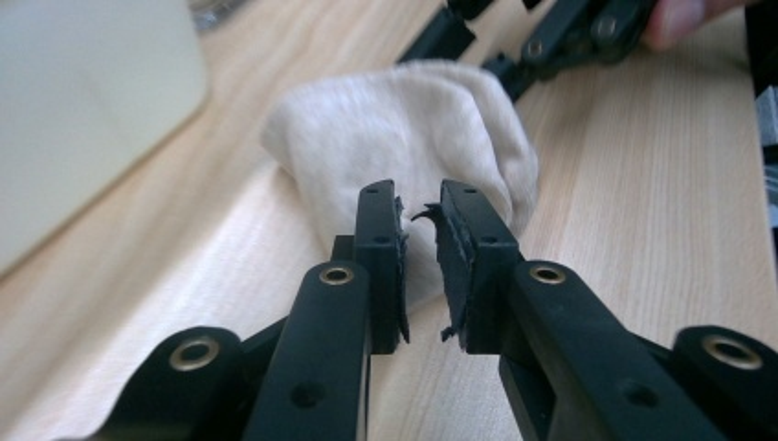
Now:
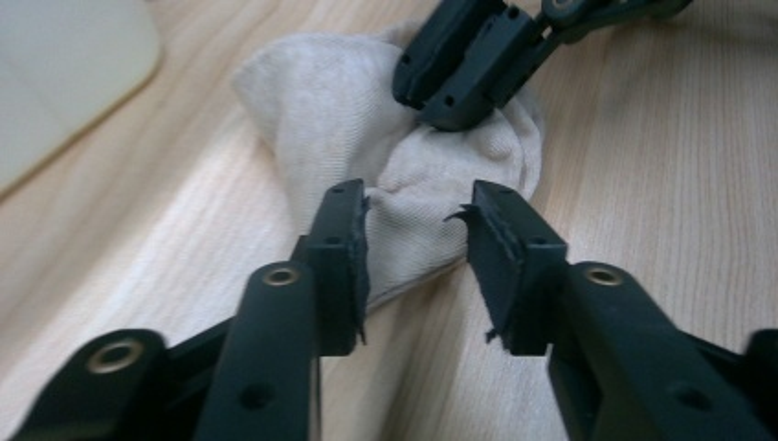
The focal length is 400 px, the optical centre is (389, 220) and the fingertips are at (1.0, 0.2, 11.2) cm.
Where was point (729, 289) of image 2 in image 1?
[688, 304]
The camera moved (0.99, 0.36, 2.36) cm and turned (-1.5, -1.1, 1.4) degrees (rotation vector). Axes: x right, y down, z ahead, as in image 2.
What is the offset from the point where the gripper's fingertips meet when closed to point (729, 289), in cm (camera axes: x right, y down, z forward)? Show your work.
Match in image 1: (688, 304)
Lens distortion: small
Corrected for the turn = (688, 304) rotated by (1.5, 1.1, -1.4) degrees = (700, 287)
Shift in x = 700 - 729 = -29 px
Pixels from centre = 700 - 389 = 311 px
Depth = (focal length × move right - pixels from centre × move ahead) / shift = (400 × 0.99 - 311 × 2.36) / (-29) = (396 - 733.96) / (-29) = -337.96 / (-29) = 11.7 cm
Right of the camera ≈ 10.1 cm
Down from the camera ≈ 2.0 cm
From the fingertips = (right, down, depth) - fingertips = (10.1, 2.0, 11.7) - (1.0, 0.2, 11.2) = (9.1, 1.8, 0.5) cm
If I closed now, would that point be between the fingertips? no
